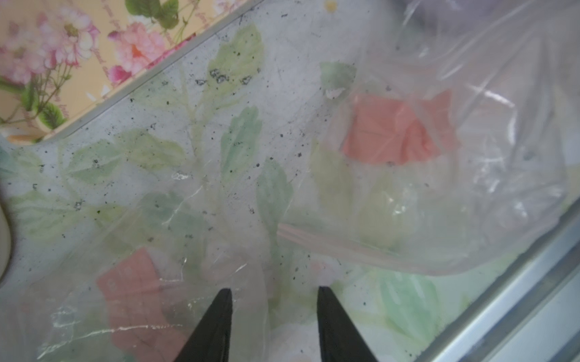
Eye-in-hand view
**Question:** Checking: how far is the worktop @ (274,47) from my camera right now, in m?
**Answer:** It's about 0.138 m away.

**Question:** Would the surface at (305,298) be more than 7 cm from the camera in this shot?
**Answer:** yep

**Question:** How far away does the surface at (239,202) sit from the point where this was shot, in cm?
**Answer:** 13.6 cm, roughly.

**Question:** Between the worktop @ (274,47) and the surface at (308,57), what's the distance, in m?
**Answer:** Roughly 0.021 m.

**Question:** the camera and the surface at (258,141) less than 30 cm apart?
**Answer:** yep

